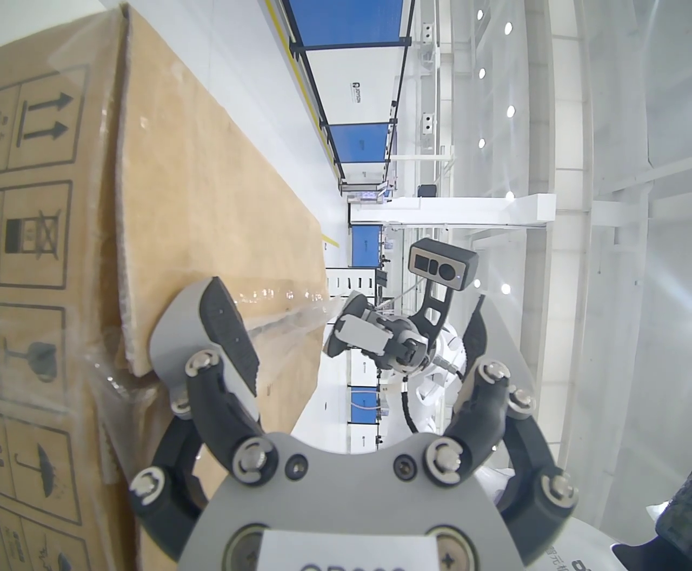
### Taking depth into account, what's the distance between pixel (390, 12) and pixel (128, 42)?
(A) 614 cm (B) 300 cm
(B)

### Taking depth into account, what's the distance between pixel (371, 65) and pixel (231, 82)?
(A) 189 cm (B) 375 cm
(A)

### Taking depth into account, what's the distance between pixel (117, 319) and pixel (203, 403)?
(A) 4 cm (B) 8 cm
(A)

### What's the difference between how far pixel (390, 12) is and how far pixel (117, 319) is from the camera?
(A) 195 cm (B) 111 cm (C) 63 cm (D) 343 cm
(A)

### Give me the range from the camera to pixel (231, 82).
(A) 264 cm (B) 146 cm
(B)

